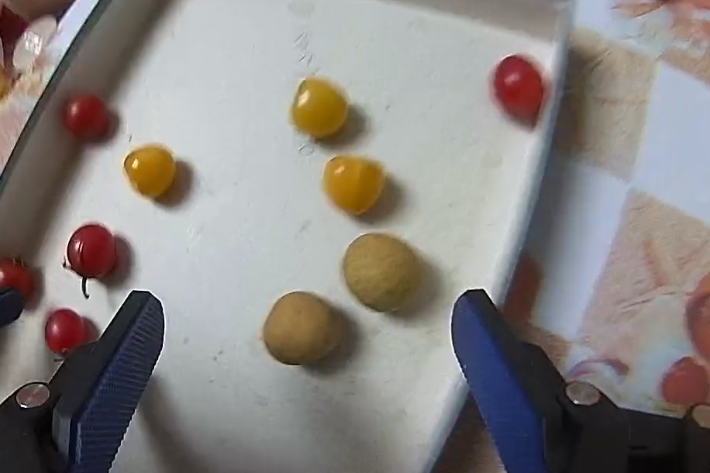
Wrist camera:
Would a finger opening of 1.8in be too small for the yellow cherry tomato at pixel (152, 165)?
no

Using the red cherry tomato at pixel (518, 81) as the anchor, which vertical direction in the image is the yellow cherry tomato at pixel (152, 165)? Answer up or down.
down

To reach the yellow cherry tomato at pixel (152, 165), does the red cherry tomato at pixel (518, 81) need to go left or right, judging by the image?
left

